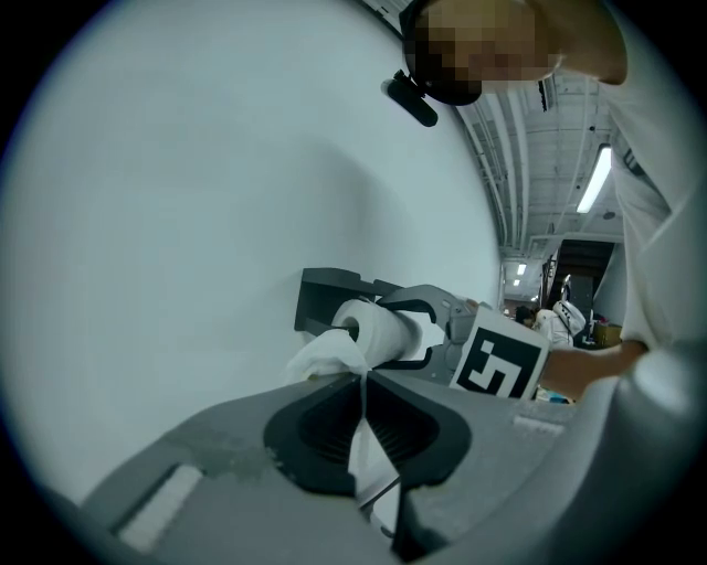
How much is the distance from pixel x=470, y=274 to the roll seen at x=380, y=328? (Unit: inches) -> 39.0 inches
Quick one: depth of the holder seen at x=326, y=295? (Unit: inches) -> 10.4 inches
I'm wondering how far the holder seen at x=326, y=295 is from pixel x=307, y=394. (Unit: inches) -> 7.9 inches
Which of the roll seen at x=380, y=328 and pixel x=470, y=274 is the camera farther from? -> pixel x=470, y=274
what's the real distance pixel x=266, y=324 to pixel x=505, y=340
(Unit: inches) -> 10.9 inches
i need the depth for pixel x=505, y=340
(Unit: inches) -> 4.1 inches
What distance is there between pixel x=343, y=255 and pixel x=349, y=234? (Unit: inches) -> 1.7 inches
